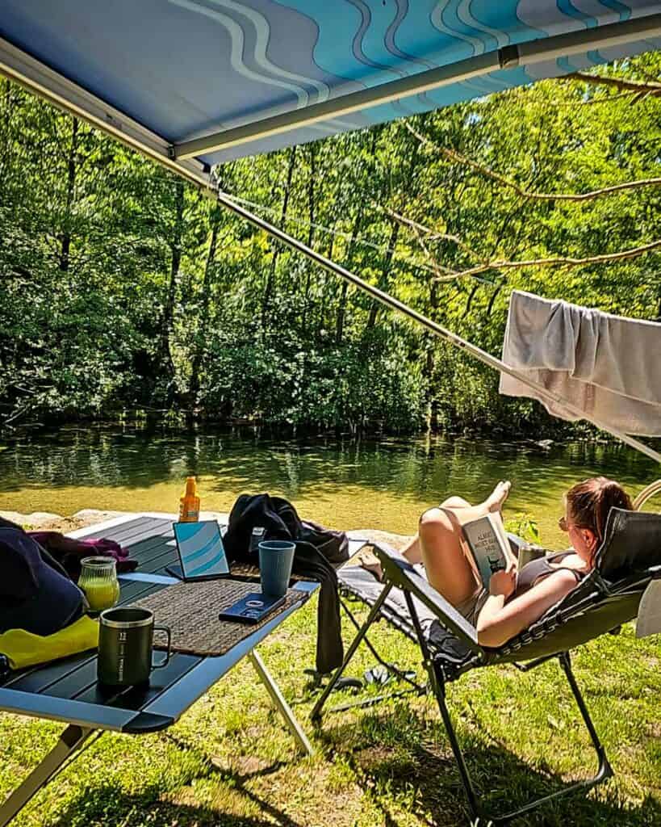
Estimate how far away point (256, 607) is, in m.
1.67
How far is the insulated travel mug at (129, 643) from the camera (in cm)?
124.8
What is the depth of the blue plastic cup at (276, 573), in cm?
177.9
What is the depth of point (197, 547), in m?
1.99
